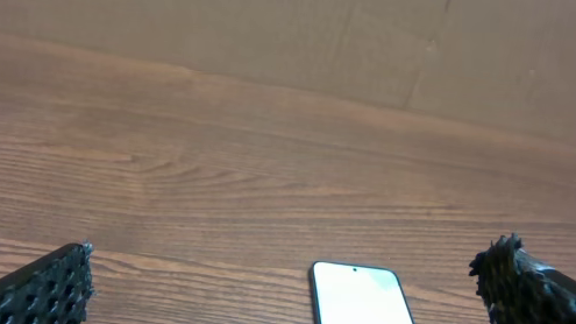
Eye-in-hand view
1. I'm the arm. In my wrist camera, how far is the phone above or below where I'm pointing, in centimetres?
18 centimeters down
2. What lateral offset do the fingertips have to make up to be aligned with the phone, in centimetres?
7 centimeters to the right
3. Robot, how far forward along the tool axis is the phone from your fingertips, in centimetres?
around 13 centimeters
